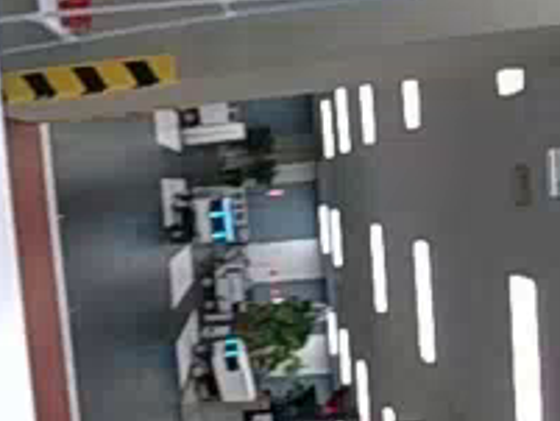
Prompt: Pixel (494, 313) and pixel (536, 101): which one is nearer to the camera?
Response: pixel (536, 101)

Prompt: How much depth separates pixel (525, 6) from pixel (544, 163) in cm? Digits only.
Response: 170

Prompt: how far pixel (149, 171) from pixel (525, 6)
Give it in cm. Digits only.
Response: 444

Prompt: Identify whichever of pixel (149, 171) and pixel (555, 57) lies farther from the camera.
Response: pixel (149, 171)

